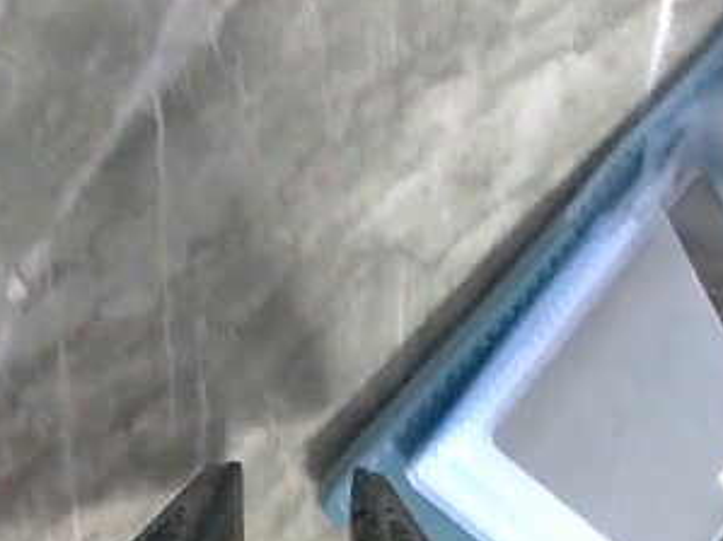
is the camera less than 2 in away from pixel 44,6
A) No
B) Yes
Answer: A
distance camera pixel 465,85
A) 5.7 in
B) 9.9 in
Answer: A
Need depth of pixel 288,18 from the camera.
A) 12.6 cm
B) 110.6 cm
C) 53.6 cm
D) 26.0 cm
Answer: A
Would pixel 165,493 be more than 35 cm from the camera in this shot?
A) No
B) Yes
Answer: A
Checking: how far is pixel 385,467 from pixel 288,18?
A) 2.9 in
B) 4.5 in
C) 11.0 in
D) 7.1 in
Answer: A
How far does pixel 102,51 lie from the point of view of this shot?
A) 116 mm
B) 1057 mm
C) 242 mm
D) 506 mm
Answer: A
